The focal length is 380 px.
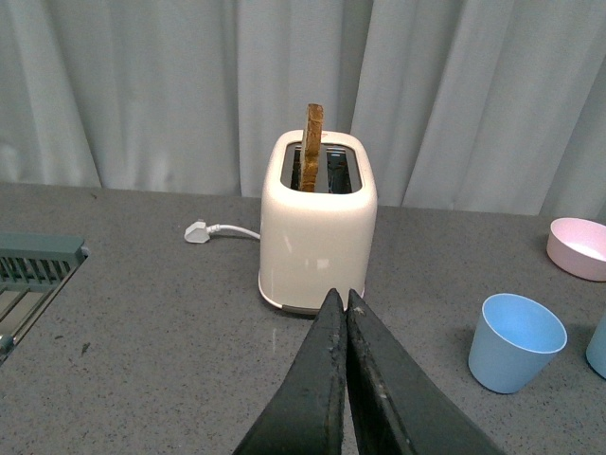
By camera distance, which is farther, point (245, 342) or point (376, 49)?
point (376, 49)

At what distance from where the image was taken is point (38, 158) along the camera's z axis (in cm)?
70.0

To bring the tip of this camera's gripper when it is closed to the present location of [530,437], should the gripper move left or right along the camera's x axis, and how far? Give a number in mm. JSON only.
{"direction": "right", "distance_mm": 208}

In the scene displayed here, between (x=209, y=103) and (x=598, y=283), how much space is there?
0.669 meters

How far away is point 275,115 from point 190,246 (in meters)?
0.255

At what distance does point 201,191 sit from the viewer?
0.728 meters

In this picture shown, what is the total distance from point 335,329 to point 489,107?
0.647 metres

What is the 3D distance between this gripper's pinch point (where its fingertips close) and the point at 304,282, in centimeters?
33.3

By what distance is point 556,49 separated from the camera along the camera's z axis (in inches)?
21.92

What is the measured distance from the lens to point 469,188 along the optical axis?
0.695 metres

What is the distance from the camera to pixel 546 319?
377 mm

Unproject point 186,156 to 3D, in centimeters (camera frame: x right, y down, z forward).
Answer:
(-21.2, -13.9, 68.7)

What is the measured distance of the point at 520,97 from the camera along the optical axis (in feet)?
1.954

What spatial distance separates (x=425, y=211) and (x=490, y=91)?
229 mm

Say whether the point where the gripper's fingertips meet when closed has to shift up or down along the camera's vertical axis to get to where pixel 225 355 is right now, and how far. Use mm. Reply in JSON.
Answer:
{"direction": "down", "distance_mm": 117}

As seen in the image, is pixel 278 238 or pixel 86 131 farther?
pixel 86 131

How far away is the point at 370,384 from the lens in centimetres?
7.1

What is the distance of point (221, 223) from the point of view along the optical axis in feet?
2.098

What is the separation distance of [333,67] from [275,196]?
0.970 feet

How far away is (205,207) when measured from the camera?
0.680m

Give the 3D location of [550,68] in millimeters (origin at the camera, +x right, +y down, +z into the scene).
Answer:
(379, -251, 572)

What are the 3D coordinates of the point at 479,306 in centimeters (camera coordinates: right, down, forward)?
(23.8, 9.9, 50.6)

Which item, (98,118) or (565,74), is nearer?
(565,74)

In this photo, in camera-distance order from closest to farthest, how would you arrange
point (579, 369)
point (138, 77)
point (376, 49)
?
point (579, 369) < point (376, 49) < point (138, 77)

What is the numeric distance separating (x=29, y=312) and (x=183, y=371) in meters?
0.271

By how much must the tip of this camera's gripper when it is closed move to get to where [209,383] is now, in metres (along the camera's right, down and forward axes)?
(-0.106, 0.136, 0.286)

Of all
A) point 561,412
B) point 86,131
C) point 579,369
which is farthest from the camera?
point 86,131
